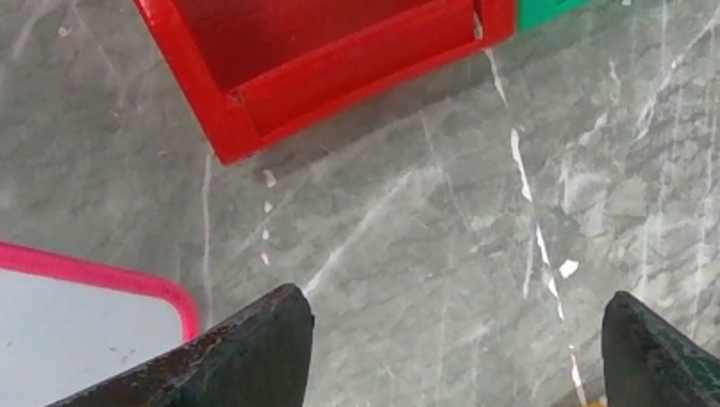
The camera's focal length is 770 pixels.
how far away is the spot at pixel (92, 220) from the camera in this shot
No need to be exact.
299 mm.
What's the camera depth reading for the spot at pixel (81, 127)? No need to be exact.
300 mm.
Looking at this photo, what's the depth of the spot at pixel (456, 193)? No need to be exact.
317 mm.
What depth does the camera see the spot at pixel (435, 31) at? No need to be exact.
277 mm.
What's the distance from my viewpoint to the spot at pixel (497, 307)? No need to be exact.
317 mm.
Estimate the real-world distance between the spot at pixel (370, 284) and the spot at pixel (456, 193). No need to be exact.
51 mm.
